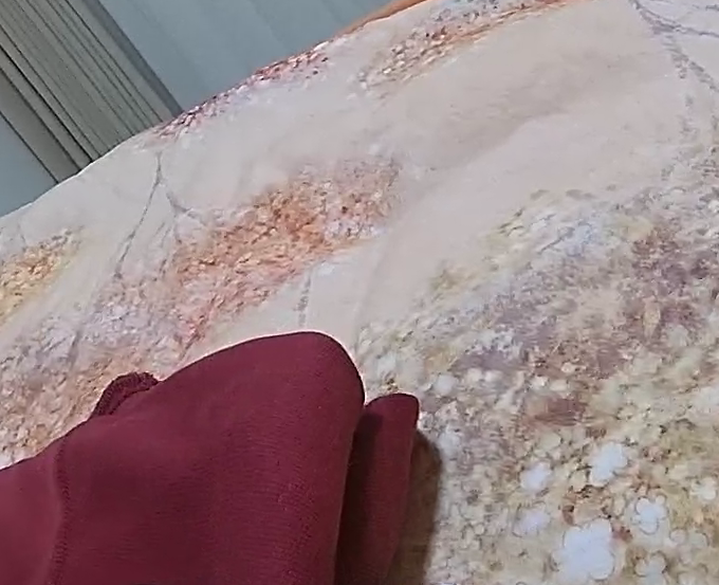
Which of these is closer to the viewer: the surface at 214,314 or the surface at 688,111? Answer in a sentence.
Comparing the surface at 214,314 with the surface at 688,111, the nearer to the camera is the surface at 688,111.

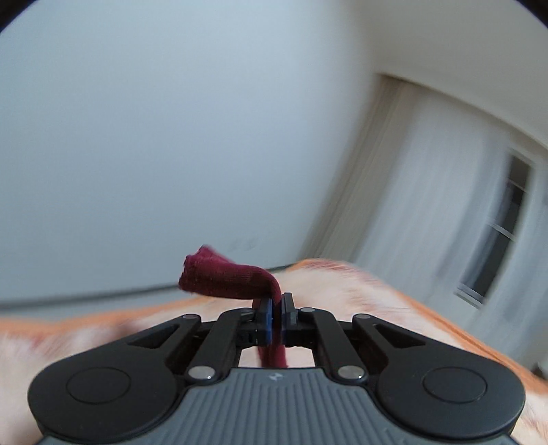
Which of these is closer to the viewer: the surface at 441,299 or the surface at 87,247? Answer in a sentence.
Comparing the surface at 441,299 with the surface at 87,247, the nearer to the camera is the surface at 87,247.

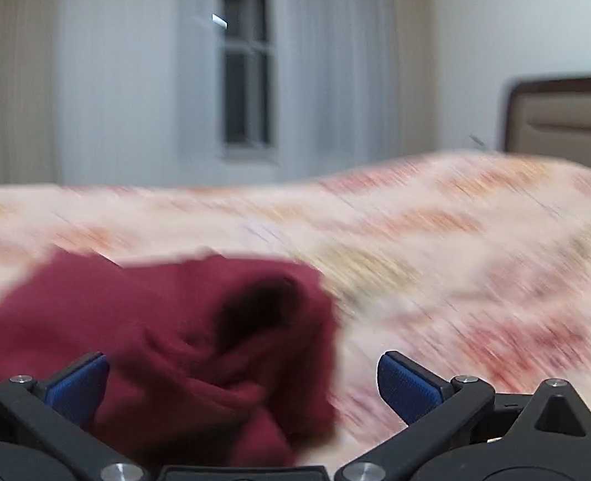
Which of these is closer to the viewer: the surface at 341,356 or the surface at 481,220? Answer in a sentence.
Comparing the surface at 341,356 with the surface at 481,220, the nearer to the camera is the surface at 341,356.

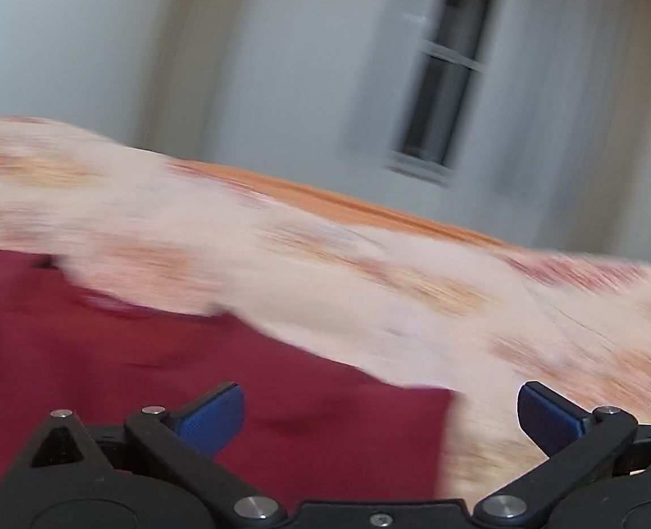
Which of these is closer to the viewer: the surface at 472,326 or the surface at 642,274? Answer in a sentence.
Comparing the surface at 472,326 with the surface at 642,274, the nearer to the camera is the surface at 472,326.

